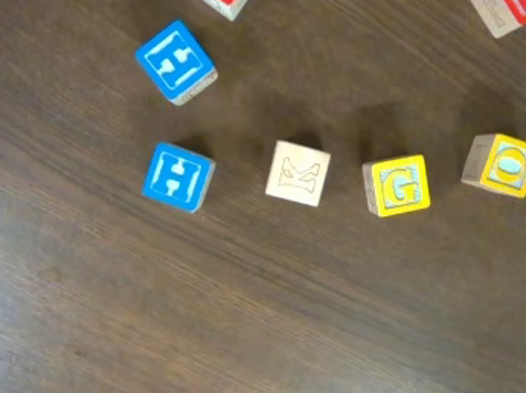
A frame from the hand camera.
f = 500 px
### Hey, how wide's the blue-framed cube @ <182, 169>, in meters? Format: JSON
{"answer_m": 0.032}

